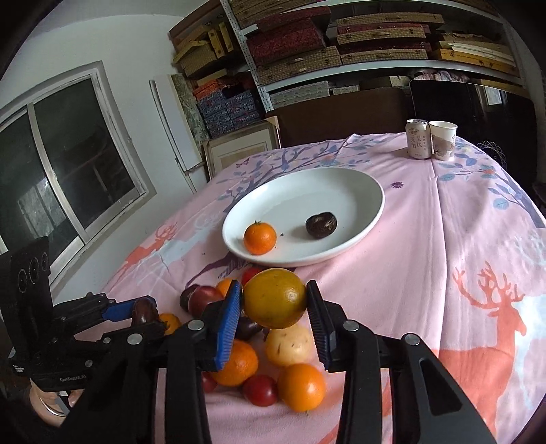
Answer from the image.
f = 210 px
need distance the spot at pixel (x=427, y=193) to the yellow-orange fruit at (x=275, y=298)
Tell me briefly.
Roughly 32.9 cm.

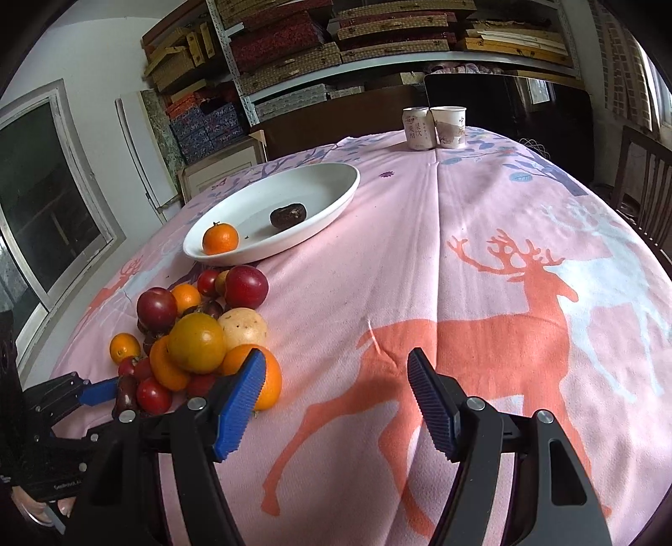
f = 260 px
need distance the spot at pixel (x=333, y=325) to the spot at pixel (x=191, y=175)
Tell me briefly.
Roughly 164.0 cm.

